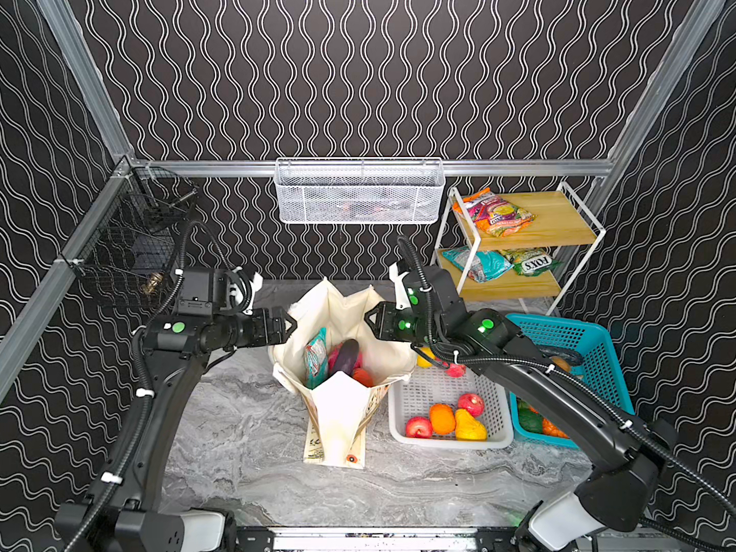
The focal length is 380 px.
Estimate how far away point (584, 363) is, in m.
1.010
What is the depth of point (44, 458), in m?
0.695
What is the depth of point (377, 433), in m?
0.914
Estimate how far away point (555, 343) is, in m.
1.034
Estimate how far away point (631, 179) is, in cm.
91.1
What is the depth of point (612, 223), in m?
0.965
